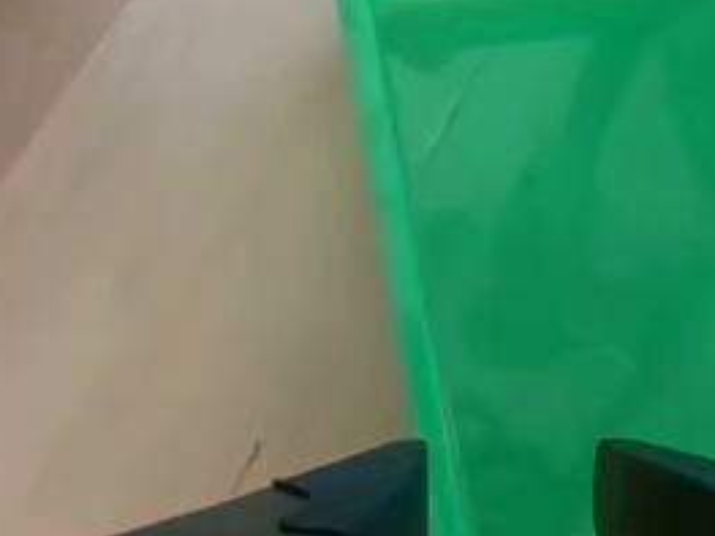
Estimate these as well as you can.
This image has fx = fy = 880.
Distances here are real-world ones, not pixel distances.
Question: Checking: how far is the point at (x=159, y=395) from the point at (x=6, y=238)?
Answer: 0.046 meters

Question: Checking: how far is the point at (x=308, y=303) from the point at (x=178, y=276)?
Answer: 0.029 meters

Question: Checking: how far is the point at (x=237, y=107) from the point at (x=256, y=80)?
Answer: 0.008 meters

